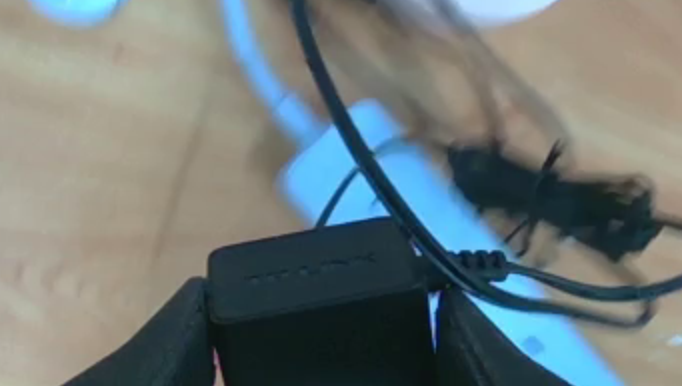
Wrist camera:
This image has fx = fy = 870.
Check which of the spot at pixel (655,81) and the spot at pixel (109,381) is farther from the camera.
The spot at pixel (655,81).
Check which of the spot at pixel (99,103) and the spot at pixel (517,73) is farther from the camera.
The spot at pixel (517,73).
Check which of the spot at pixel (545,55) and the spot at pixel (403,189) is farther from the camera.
The spot at pixel (545,55).
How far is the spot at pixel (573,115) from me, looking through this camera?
Approx. 35.7cm.
